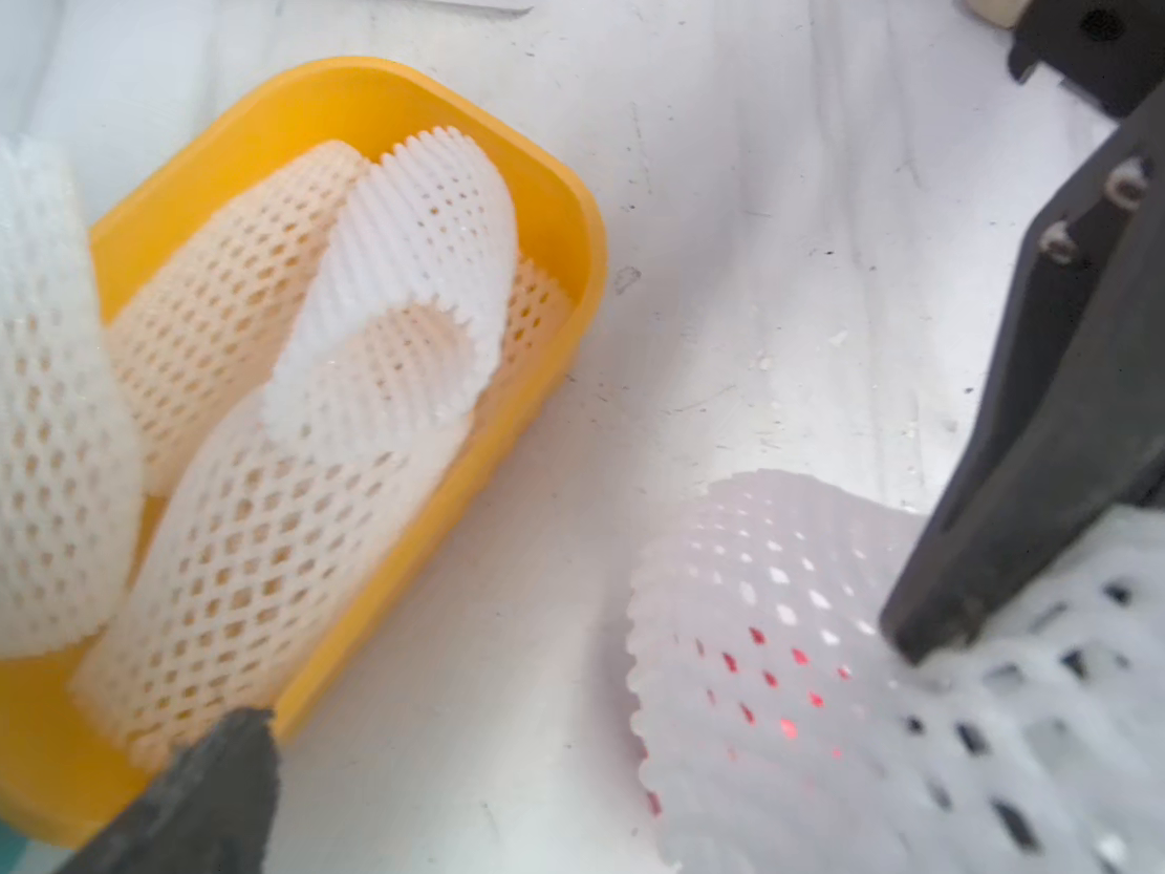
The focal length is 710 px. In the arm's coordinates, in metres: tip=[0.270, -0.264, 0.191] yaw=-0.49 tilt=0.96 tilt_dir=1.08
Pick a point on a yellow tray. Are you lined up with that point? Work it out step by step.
Yellow tray: pixel (585, 242)
Going straight down, the gripper lands at: (596, 750)
Error right in the image: about -0.005 m
Error up in the image: about 0.154 m
Image right, in the arm's axes = (cos(yaw), sin(yaw)) = (cos(-0.49), sin(-0.49)) = (0.882, -0.471)
Image up, in the arm's axes = (-sin(yaw), cos(yaw)) = (0.471, 0.882)
Move = error right * image right + error up * image up = -0.005 * (0.882, -0.471) + 0.154 * (0.471, 0.882) = (0.068, 0.138) m
New position = tip + move = (0.270, -0.264) + (0.068, 0.138) = (0.338, -0.126) m
Length of the move = sqrt(0.068^2 + 0.138^2) = 0.154 m
Lined up (within 0.02 m)? 0.154 >= 0.02, so no
